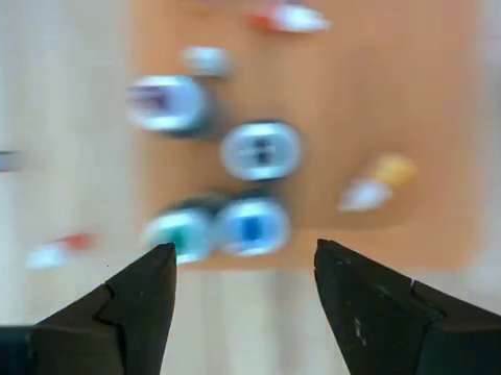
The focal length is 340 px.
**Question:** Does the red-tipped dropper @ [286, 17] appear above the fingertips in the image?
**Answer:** Yes

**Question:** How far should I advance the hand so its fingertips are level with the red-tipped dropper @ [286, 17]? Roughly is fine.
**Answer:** 16 cm

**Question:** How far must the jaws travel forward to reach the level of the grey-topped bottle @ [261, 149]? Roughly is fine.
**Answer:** 14 cm

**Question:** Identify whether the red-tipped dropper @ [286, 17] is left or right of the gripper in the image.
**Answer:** Right

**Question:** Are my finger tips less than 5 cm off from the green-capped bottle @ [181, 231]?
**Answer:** No

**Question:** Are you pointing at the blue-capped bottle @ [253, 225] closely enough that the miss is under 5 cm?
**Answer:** Yes

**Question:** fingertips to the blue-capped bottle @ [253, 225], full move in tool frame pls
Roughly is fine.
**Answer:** 1 cm right, then 2 cm down, then 6 cm forward

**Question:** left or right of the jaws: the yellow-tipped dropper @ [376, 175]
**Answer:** Right

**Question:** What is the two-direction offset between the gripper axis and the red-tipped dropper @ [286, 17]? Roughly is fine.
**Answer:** 4 cm right, then 9 cm up

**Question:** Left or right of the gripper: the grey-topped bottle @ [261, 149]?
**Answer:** Right

